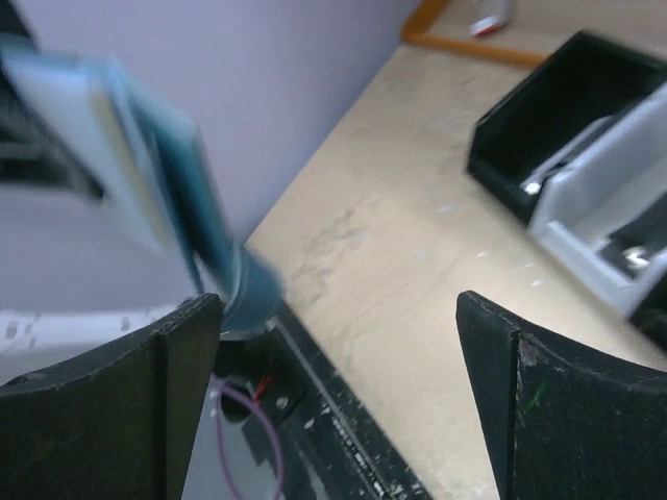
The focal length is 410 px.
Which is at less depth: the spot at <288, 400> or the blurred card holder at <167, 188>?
the blurred card holder at <167, 188>
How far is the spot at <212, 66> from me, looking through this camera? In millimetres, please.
629 millimetres
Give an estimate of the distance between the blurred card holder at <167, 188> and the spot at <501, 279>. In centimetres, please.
37.4 centimetres
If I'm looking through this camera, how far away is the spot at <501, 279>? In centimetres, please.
44.5 centimetres
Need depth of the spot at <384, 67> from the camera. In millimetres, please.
749 millimetres
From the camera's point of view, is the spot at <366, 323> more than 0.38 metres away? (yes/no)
yes
